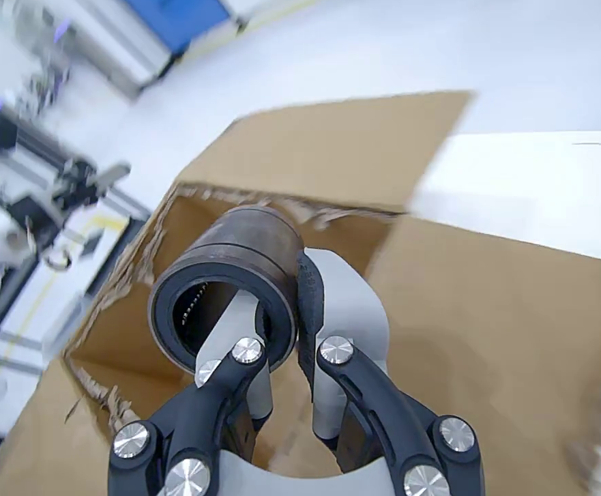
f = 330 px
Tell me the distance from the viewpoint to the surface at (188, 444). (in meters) approximately 0.064m
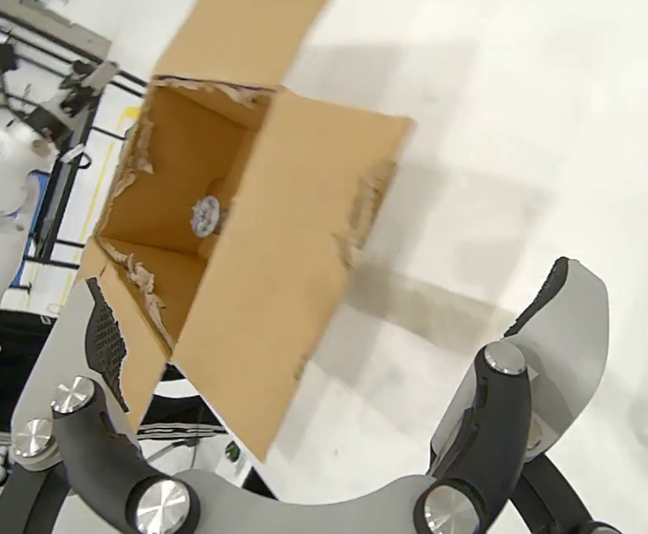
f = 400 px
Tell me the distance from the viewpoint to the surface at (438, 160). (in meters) approximately 0.372m
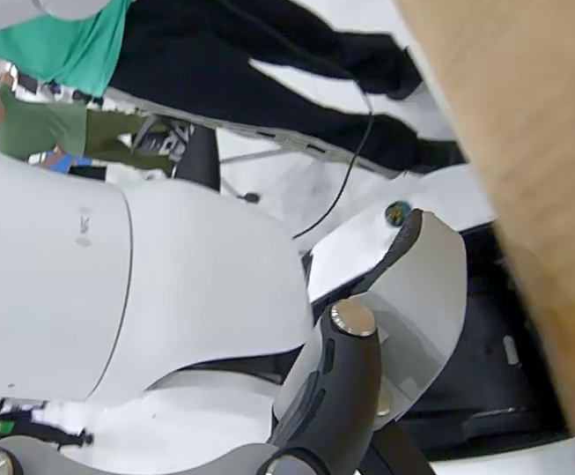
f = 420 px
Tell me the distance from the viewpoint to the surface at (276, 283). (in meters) approximately 0.407m
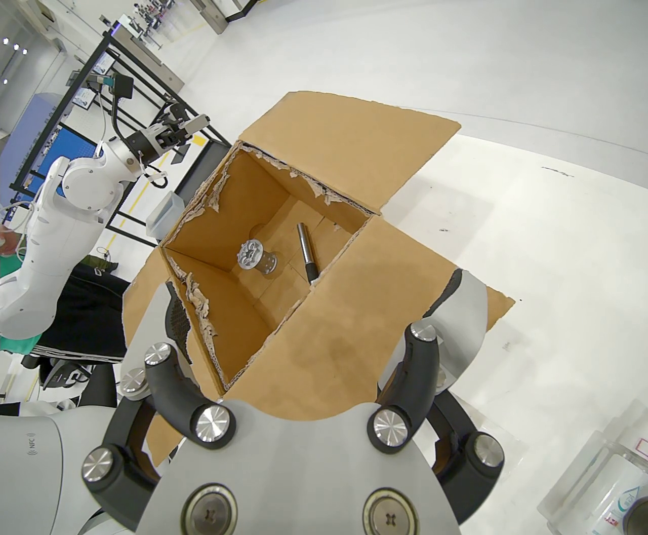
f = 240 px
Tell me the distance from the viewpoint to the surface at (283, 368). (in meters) approximately 0.221m
